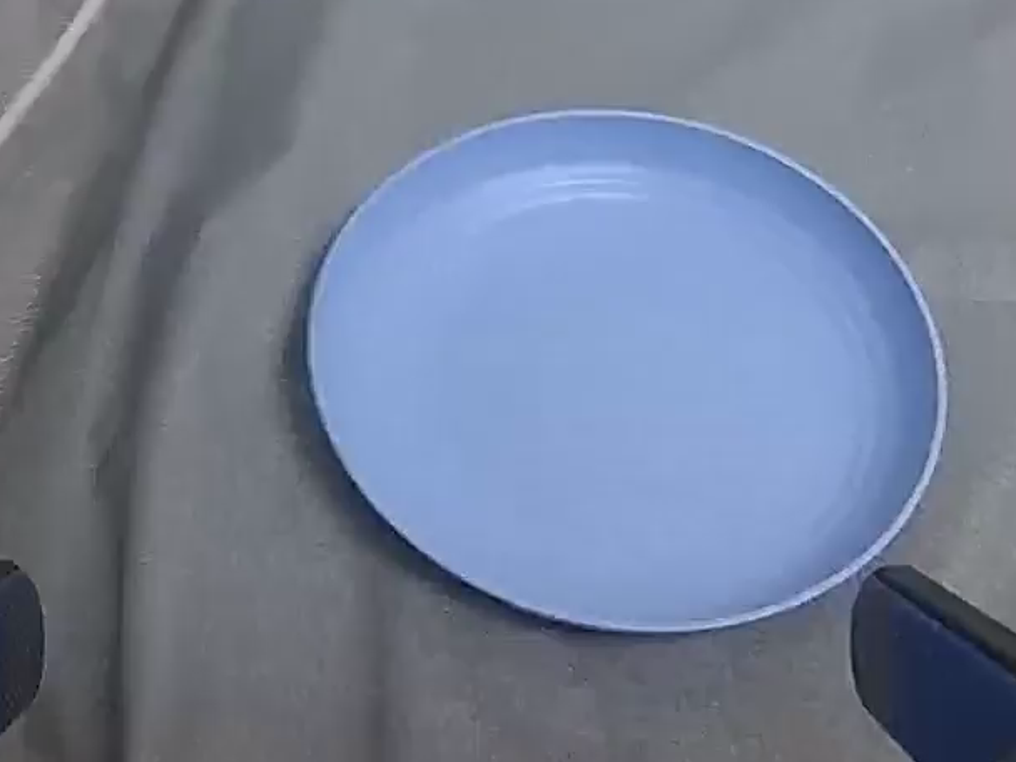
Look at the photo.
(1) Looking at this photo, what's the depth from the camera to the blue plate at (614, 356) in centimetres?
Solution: 39.1cm
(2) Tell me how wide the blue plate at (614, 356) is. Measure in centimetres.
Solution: 19.6cm
